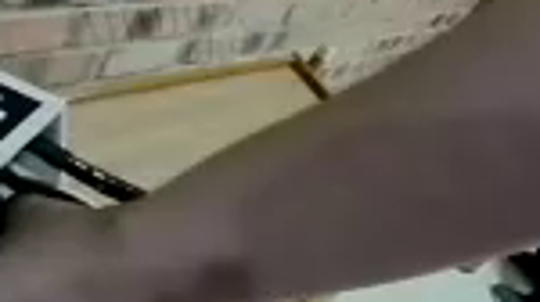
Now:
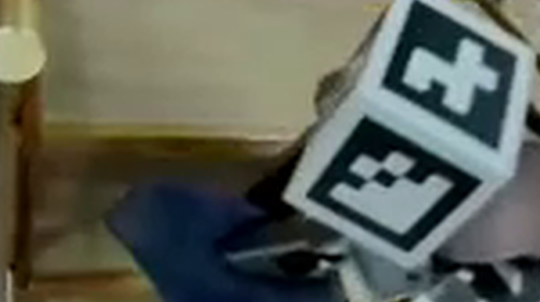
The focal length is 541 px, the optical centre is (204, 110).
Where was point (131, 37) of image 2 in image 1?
out of view
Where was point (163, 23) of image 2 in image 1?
out of view
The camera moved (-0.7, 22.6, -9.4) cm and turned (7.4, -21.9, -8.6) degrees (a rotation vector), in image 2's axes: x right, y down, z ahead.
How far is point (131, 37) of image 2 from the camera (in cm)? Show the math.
Same point in image 1: out of view, so can't triangulate
Depth by eye ≈ 44.5 cm
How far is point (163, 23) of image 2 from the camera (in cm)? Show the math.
Same point in image 1: out of view, so can't triangulate
Depth by eye ≈ 47.5 cm
